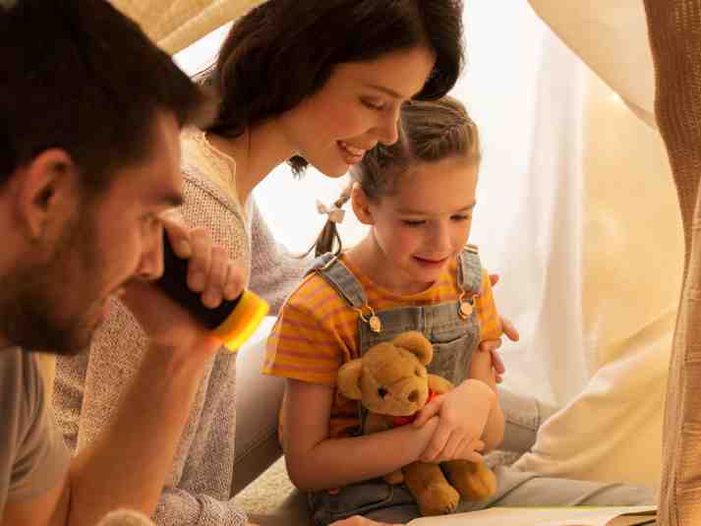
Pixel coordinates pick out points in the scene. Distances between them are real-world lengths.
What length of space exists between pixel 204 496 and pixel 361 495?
0.31m

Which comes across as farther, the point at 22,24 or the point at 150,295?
the point at 150,295

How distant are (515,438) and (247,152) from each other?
836 mm

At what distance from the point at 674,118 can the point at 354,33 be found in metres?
0.36

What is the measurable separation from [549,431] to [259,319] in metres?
1.07

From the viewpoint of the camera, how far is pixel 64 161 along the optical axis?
2.92 feet

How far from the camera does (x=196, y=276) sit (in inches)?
45.2

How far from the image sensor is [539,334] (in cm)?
245

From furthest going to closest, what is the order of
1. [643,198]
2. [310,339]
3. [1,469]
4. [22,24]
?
1. [643,198]
2. [310,339]
3. [1,469]
4. [22,24]

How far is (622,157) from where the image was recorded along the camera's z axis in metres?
2.31

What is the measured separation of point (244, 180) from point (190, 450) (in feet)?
1.00

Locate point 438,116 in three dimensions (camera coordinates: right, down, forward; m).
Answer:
(0.10, -0.17, 1.80)

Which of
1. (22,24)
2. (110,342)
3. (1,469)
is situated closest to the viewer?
(22,24)

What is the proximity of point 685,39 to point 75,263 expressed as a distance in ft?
2.12

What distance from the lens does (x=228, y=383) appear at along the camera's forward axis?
63.0 inches

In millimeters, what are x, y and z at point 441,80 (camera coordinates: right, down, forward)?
(103, -207, 1714)

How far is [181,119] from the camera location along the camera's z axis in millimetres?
990

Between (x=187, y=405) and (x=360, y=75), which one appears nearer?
(x=187, y=405)

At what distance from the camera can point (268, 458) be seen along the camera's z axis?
6.71 feet

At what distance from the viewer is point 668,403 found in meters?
1.41

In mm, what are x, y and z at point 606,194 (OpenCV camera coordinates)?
(389, -105, 2328)

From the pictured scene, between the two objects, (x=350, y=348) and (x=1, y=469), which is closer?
(x=1, y=469)

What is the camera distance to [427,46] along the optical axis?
1.61 m
